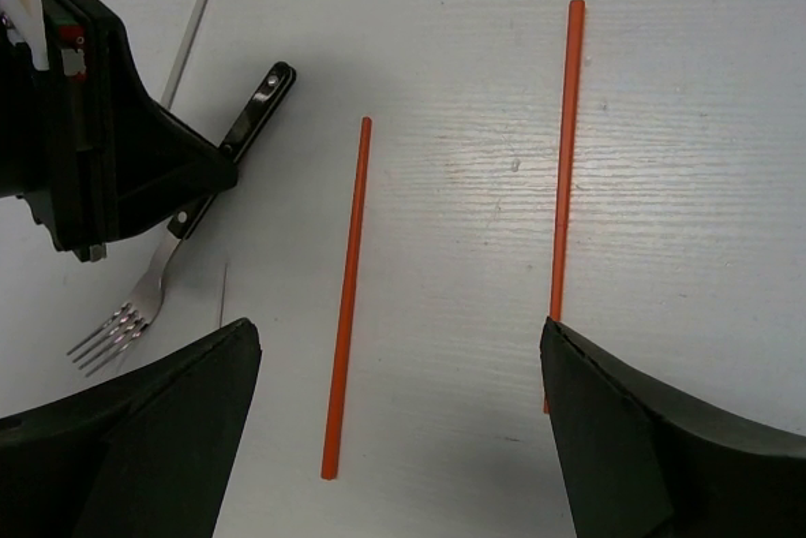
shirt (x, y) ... Can't see any shirt.
